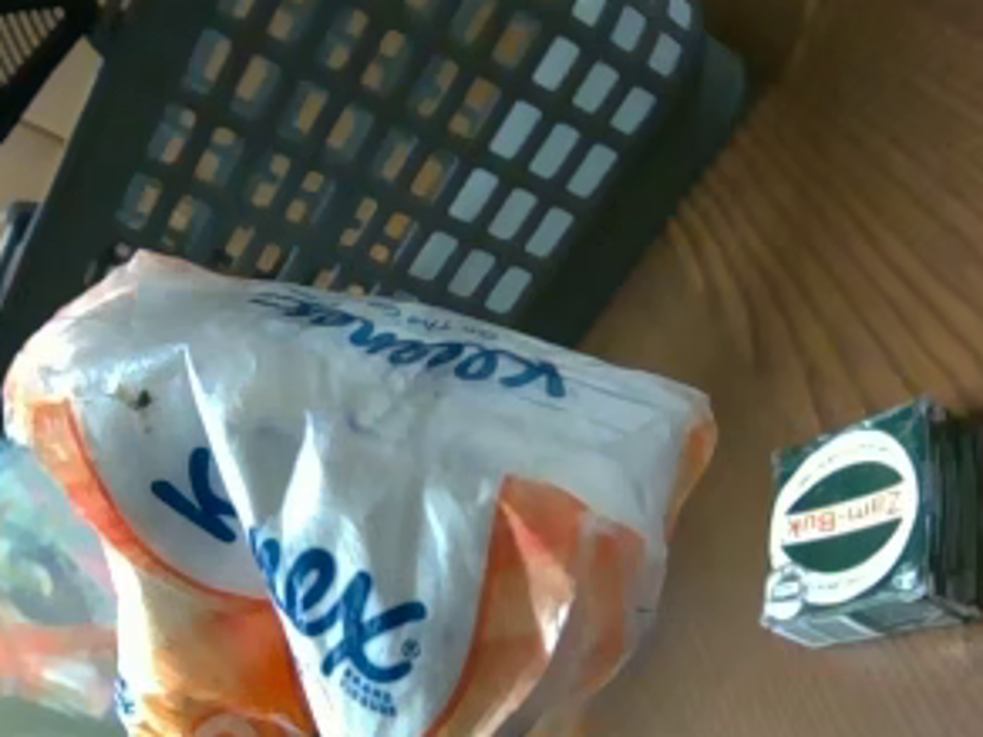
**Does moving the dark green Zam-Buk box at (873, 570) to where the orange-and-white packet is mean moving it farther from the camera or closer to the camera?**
closer

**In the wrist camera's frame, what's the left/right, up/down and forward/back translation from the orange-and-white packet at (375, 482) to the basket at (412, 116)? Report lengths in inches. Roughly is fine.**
0 right, 5 up and 16 forward

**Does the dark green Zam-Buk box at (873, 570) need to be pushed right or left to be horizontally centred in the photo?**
left

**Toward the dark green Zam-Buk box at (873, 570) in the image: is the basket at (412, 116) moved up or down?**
down

